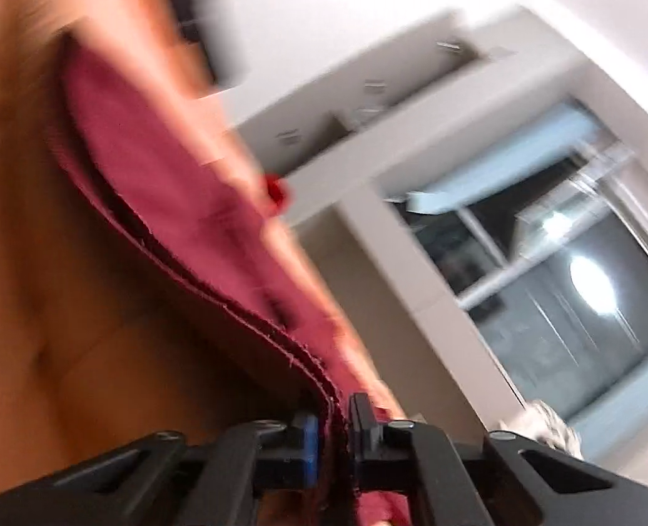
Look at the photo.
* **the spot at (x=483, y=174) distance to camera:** 8.5 ft
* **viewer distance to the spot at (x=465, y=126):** 7.7 ft
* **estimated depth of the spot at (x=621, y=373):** 8.0 ft
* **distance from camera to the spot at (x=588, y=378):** 8.2 ft
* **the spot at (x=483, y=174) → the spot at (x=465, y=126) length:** 1.2 ft
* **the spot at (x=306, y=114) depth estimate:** 8.1 ft
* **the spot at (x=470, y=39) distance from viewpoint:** 8.2 ft
